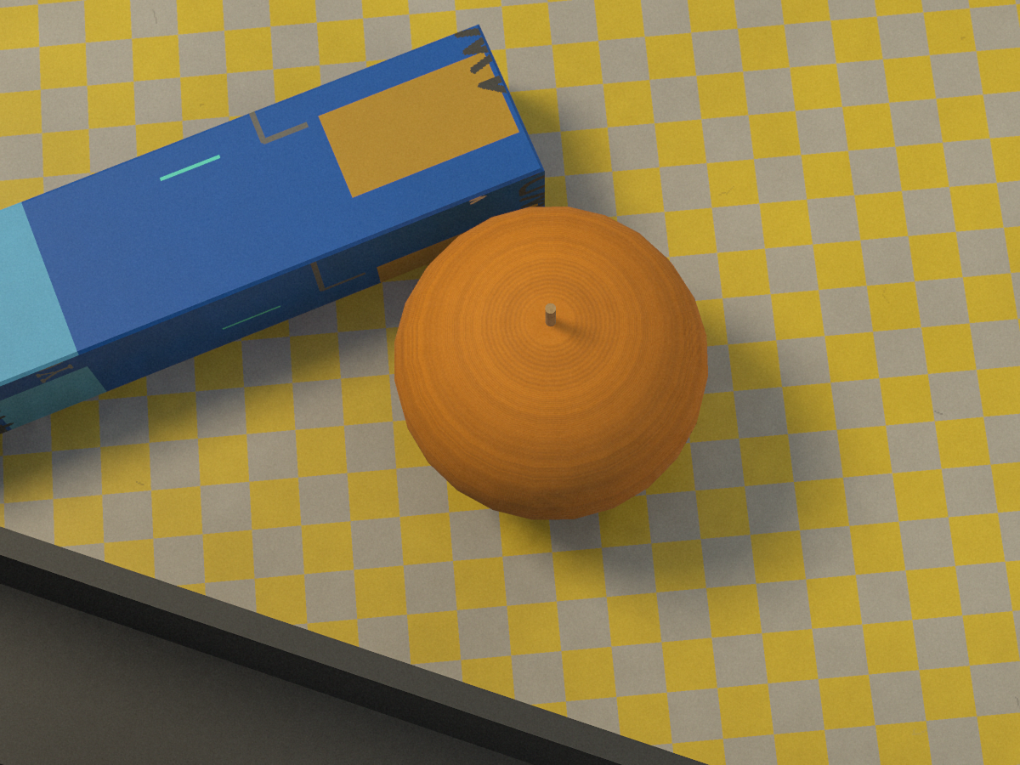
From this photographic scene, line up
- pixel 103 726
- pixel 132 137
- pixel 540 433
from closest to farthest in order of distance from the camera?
1. pixel 540 433
2. pixel 103 726
3. pixel 132 137

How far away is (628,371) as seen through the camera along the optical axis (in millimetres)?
504

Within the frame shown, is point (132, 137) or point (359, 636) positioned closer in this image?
point (359, 636)

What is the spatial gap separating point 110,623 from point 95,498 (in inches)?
1.34

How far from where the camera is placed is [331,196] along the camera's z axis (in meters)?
0.549

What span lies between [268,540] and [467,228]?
9.7 centimetres

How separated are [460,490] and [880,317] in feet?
0.417

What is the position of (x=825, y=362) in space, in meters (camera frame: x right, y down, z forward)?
(0.084, -0.005, 0.573)

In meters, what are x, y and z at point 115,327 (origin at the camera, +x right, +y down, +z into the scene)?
(-0.099, -0.014, 0.541)

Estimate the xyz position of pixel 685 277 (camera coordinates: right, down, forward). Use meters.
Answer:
(0.047, -0.028, 0.580)

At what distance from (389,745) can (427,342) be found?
107 millimetres

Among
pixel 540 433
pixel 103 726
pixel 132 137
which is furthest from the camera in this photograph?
pixel 132 137

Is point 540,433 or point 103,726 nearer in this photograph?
point 540,433

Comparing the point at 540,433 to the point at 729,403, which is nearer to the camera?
the point at 540,433

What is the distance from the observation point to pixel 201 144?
554 millimetres

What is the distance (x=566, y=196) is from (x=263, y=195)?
0.283 ft

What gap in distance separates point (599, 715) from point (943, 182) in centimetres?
17.2

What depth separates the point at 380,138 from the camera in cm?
55.3

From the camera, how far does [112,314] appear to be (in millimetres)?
542

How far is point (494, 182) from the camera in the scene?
0.549 m

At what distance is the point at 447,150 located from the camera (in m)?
0.552

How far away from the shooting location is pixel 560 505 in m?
0.519

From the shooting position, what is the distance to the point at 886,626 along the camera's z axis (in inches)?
21.82
